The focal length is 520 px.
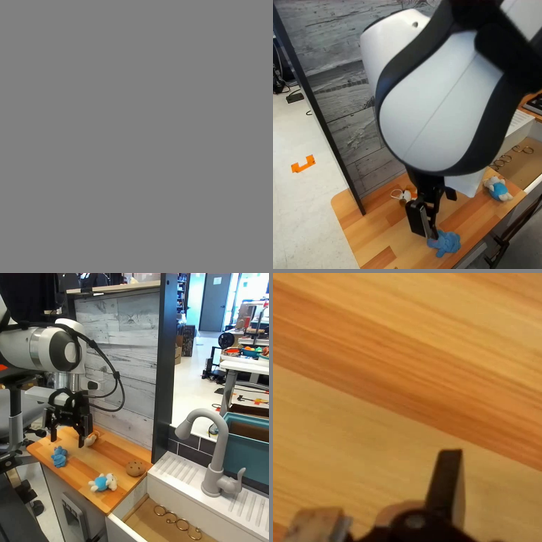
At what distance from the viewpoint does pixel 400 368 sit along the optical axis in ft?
0.710

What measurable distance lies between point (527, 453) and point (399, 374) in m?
0.062

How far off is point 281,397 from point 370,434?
38mm

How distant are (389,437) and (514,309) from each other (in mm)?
74

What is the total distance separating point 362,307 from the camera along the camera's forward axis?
21.8cm

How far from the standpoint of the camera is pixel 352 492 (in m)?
0.224

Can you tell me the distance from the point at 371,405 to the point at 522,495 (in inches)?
2.87

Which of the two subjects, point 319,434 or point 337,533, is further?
point 319,434

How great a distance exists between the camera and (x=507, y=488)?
214 mm

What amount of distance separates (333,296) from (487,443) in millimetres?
85

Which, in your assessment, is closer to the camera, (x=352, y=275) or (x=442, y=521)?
(x=442, y=521)

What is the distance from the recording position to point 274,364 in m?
0.224

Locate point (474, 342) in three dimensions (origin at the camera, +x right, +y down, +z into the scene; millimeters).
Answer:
(27, -26, 212)

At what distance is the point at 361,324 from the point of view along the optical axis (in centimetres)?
21.8

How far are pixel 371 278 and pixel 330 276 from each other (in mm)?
16

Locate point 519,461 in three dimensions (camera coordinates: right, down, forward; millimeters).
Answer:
(46, 23, 212)

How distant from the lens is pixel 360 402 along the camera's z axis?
0.220m

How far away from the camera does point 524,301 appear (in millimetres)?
207

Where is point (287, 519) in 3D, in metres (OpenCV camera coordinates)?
(-0.048, 0.046, 0.228)

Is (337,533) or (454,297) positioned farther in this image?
(454,297)

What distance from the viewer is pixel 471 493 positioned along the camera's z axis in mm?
216
